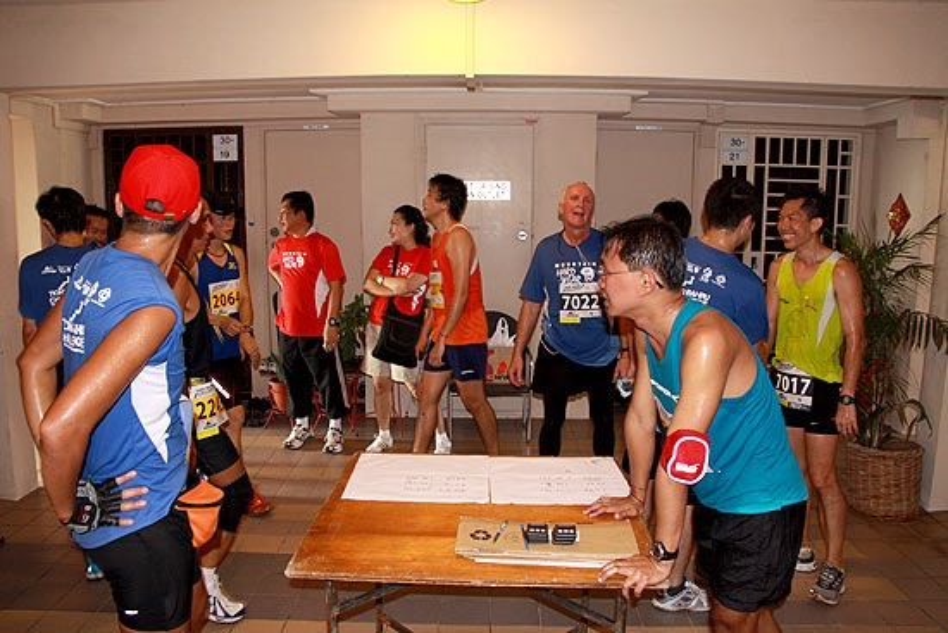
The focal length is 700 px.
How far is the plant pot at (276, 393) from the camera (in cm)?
572.7
